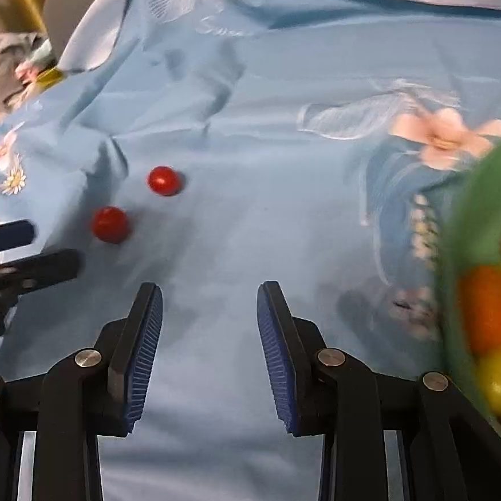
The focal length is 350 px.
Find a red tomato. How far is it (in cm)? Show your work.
Pixel: (110, 223)
Opposite edges: (110, 206), (110, 243)
Size in the image = 243 − 206 = 37 px
Physical size ≈ 3.0 cm
Distance = focal length × physical size ÷ size in the image = 350 × 3.0 ÷ 37 = 28.4 cm
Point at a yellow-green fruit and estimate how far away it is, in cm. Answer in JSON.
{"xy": [492, 367], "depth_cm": 11.2}
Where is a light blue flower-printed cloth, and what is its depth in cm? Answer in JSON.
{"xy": [320, 119], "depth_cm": 27.4}
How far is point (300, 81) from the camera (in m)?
0.356
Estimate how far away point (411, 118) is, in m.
0.234
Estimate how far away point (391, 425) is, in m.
0.063
